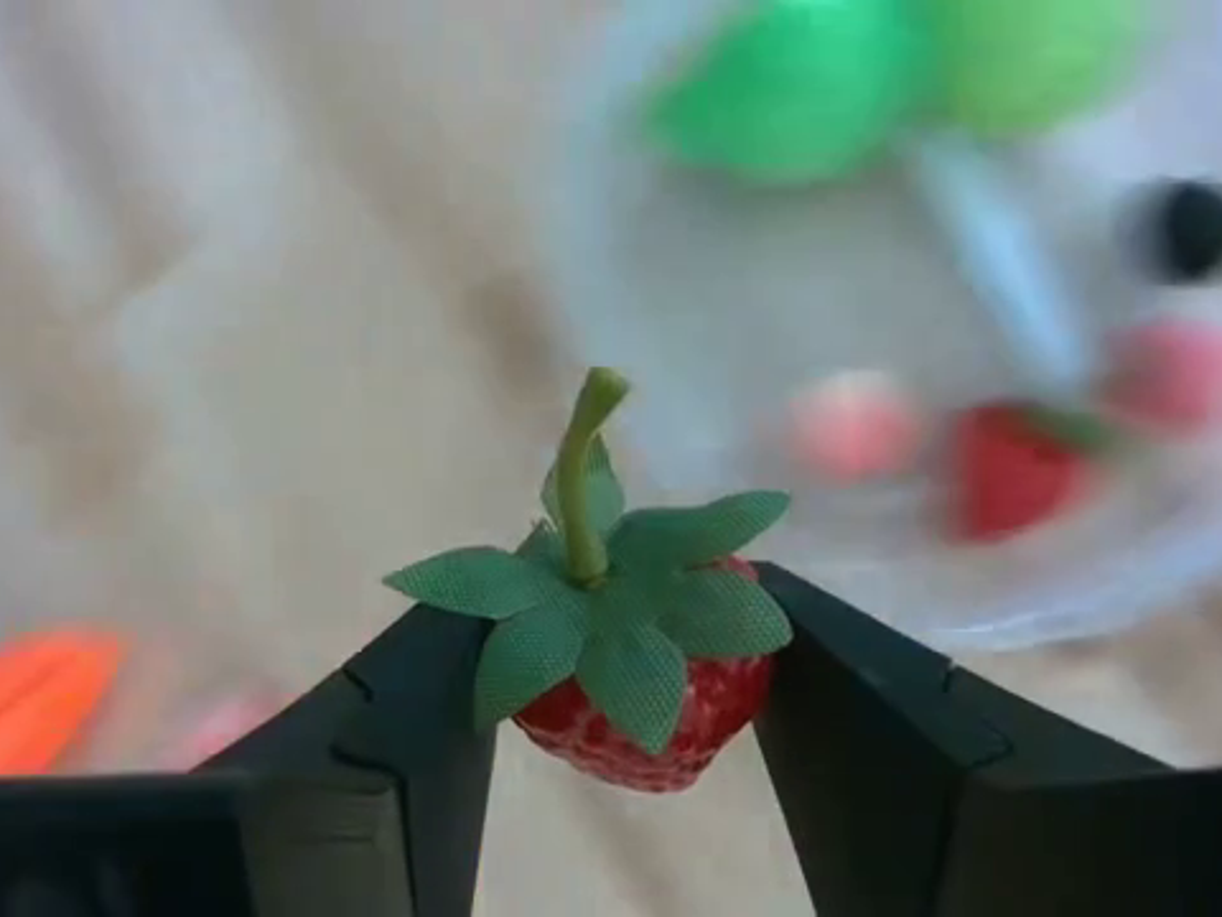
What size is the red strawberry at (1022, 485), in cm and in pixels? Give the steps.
Actual span ≈ 2.9 cm
Edge pixels: (1022, 403), (1022, 531)
Span in the image = 531 - 403 = 128 px
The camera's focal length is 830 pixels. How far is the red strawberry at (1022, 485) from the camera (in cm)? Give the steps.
Distance = focal length * actual span / span in the image = 830 * 2.9 / 128 = 18.8 cm
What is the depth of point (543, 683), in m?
0.084
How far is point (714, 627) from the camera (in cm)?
8.8
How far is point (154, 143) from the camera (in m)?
0.261
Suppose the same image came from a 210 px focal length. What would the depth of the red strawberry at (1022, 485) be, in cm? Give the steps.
Distance = focal length * actual span / span in the image = 210 * 2.9 / 128 = 4.8 cm
